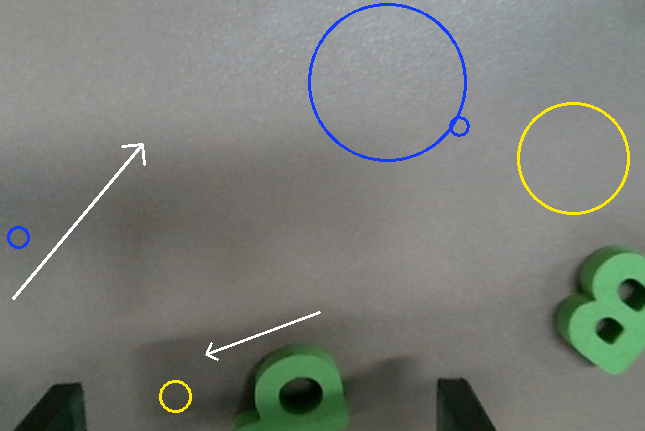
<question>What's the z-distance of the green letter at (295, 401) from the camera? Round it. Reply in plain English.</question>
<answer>Somewhere near 7 in.</answer>
